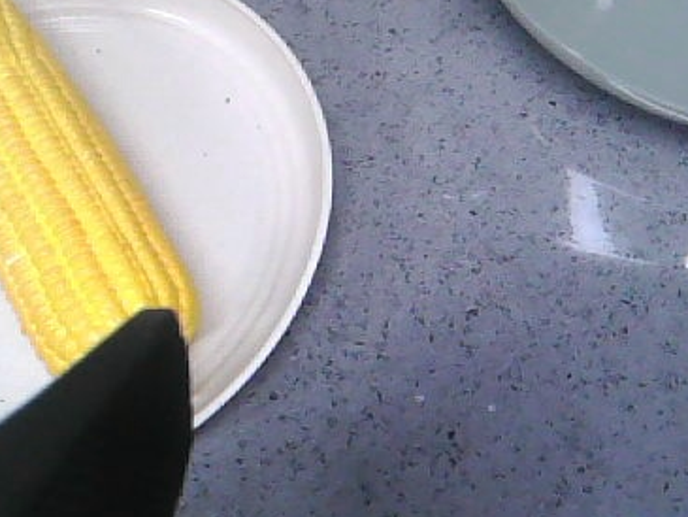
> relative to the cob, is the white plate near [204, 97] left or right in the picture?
right
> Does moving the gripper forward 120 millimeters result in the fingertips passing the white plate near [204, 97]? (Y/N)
N
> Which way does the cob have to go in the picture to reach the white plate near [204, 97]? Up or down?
up
